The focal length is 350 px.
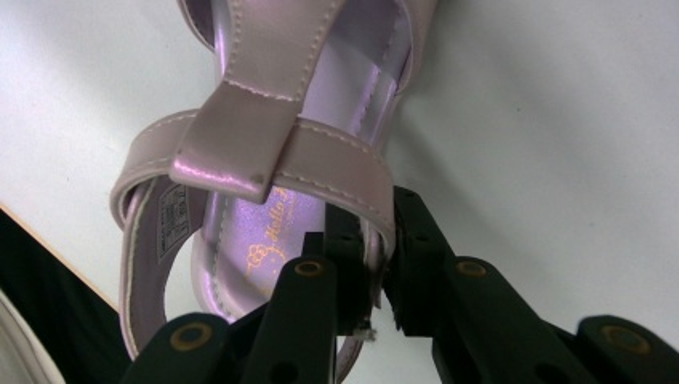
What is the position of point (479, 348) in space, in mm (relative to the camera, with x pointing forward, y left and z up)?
(53, -21, -24)

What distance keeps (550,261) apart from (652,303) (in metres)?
0.046

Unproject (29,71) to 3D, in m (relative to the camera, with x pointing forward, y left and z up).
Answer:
(0.123, 0.109, 0.043)

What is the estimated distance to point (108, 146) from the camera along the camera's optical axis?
12.9 cm

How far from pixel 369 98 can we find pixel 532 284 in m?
0.102

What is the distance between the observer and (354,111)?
3.75 inches

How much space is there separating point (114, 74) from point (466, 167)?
130mm

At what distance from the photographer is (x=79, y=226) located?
0.137 m

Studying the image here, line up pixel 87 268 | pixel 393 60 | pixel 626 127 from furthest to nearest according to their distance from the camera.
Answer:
pixel 87 268 → pixel 626 127 → pixel 393 60

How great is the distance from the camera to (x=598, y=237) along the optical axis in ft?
0.432

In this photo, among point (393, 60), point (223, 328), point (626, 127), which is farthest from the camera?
point (626, 127)

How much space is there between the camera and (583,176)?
0.413ft

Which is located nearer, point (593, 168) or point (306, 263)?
point (306, 263)

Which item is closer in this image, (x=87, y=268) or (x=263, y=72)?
(x=263, y=72)

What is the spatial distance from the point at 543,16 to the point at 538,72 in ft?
0.058

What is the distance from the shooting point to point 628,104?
11.9cm

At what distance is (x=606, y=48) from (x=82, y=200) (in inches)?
7.73

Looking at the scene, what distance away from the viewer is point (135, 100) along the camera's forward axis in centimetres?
12.4

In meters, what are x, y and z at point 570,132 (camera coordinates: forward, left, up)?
(0.122, -0.082, 0.021)

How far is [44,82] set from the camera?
12.3cm

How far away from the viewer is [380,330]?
14.4 centimetres

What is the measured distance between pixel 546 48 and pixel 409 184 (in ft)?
0.211

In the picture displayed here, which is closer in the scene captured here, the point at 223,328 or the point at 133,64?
the point at 223,328
